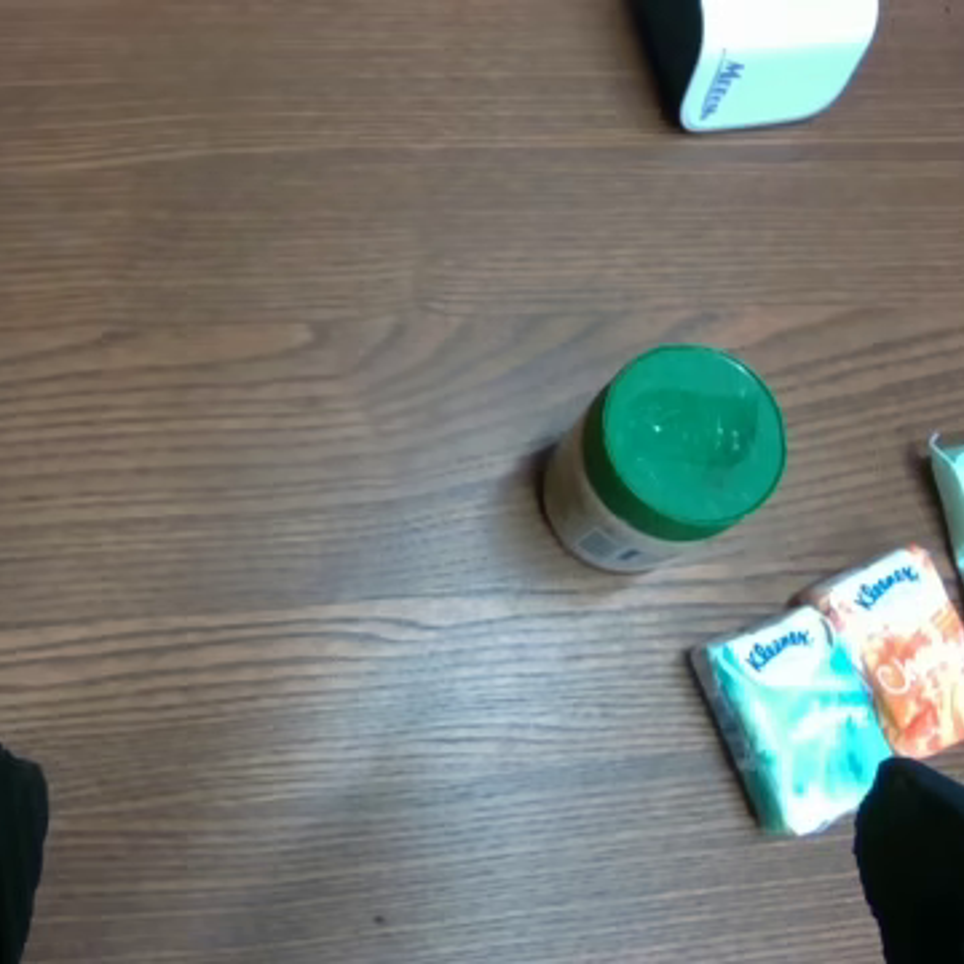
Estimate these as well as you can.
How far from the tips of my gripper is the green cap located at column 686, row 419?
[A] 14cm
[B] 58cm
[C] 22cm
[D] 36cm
C
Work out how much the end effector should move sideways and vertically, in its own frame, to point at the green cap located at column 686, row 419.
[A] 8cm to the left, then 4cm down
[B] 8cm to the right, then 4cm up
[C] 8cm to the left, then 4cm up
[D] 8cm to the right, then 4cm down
D
